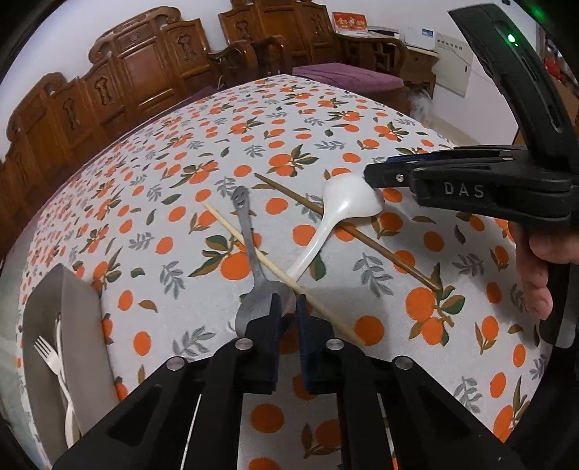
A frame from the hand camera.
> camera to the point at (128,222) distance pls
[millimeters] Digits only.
220
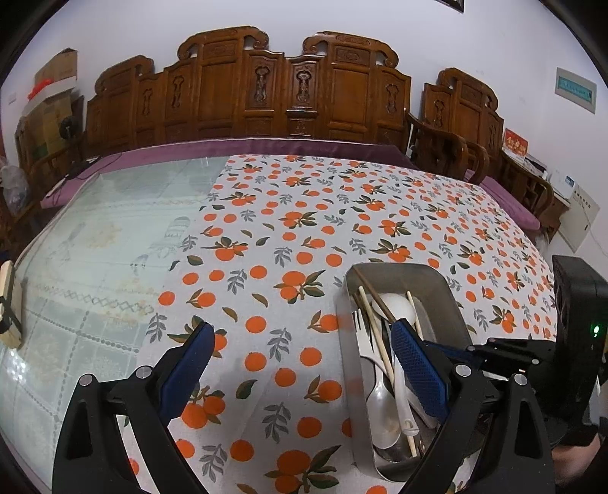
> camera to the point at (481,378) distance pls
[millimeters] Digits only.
59
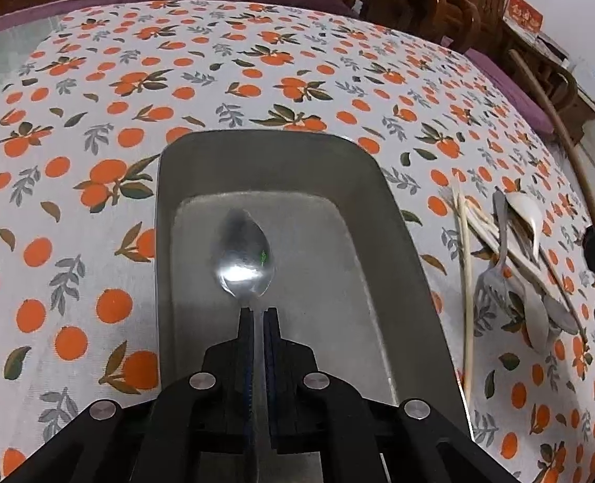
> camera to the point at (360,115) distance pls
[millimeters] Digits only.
306
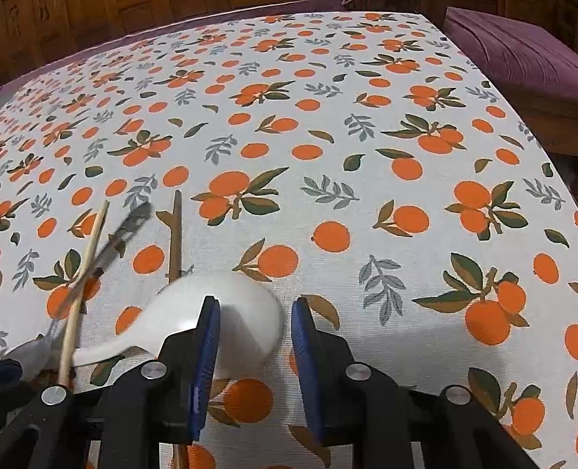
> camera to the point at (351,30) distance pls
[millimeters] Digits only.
403
